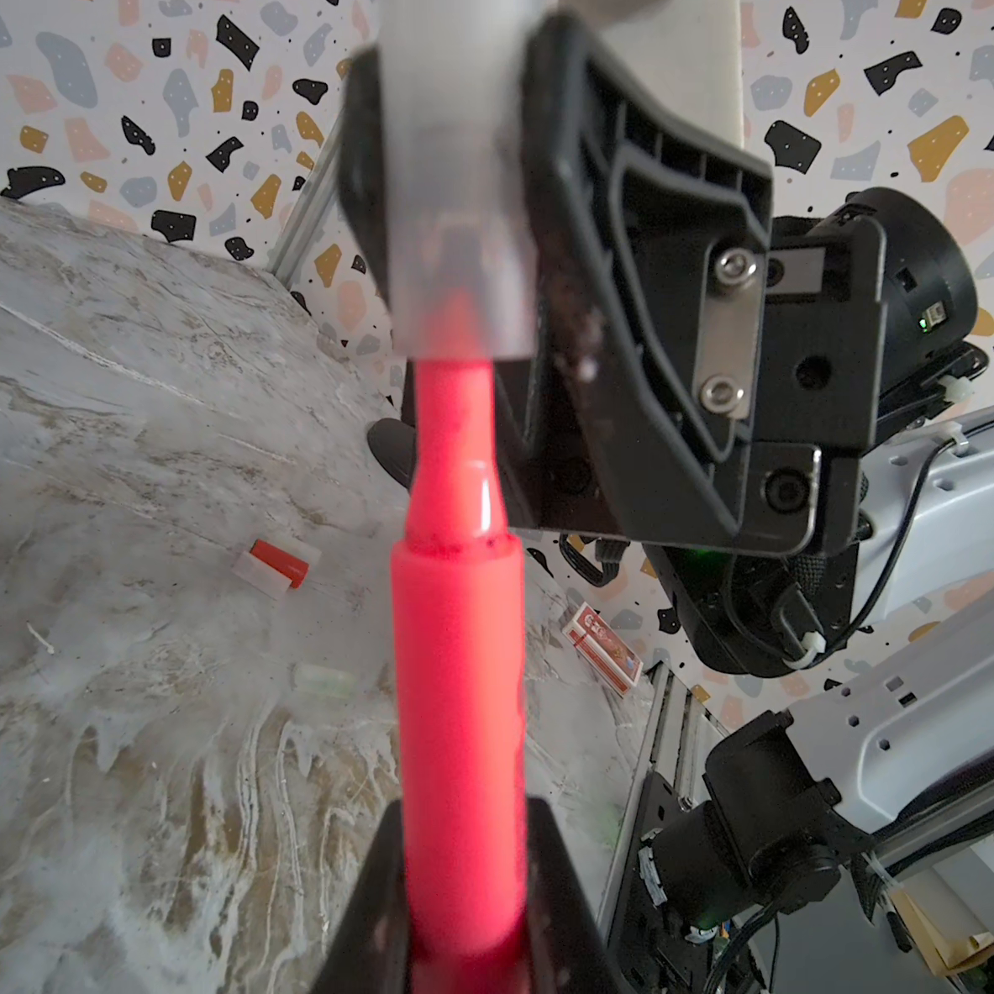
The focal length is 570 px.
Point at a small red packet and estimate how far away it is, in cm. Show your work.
Location: (600, 646)
Opposite edges: (568, 610), (634, 684)
Size in pixels = √((634 - 568)² + (684 - 610)²) = 99 px
True size ≈ 9.6 cm
Distance = focal length × true size / size in pixels = 570 × 9.6 / 99 = 55.3 cm
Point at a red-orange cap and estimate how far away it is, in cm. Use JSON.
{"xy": [279, 564], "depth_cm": 37.7}
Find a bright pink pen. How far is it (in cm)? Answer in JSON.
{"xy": [456, 684], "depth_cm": 6.0}
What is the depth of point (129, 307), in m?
0.495
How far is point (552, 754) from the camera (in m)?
0.445
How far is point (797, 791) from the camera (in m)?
0.348
